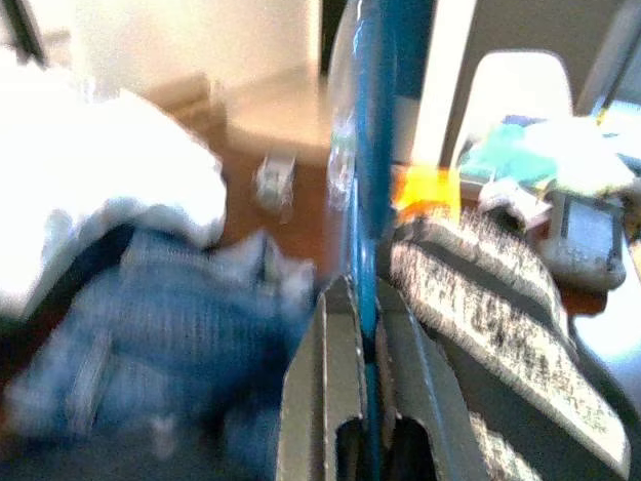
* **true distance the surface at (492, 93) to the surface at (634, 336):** 81.1cm
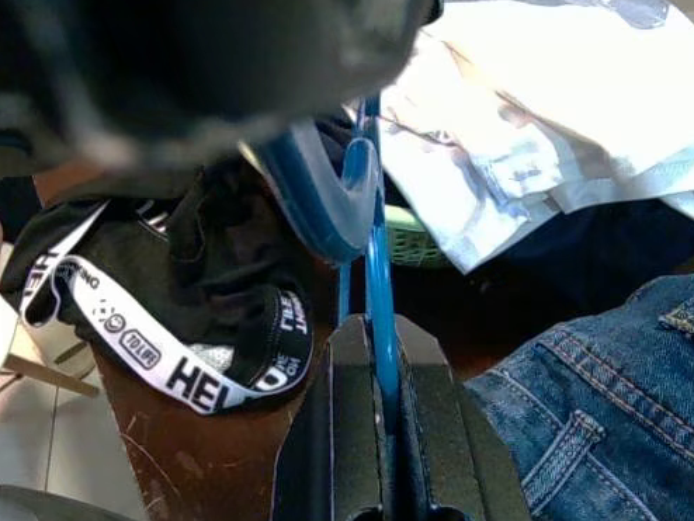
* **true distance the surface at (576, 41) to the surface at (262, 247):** 24.7cm
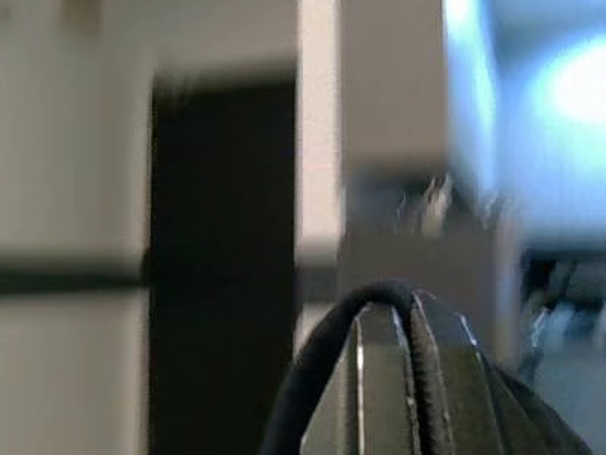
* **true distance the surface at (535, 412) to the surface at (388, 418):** 3.3cm
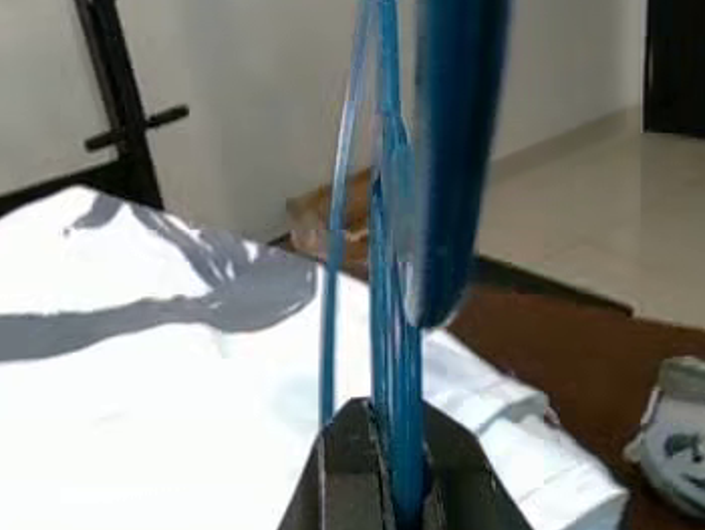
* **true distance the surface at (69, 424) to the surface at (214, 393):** 4.7cm
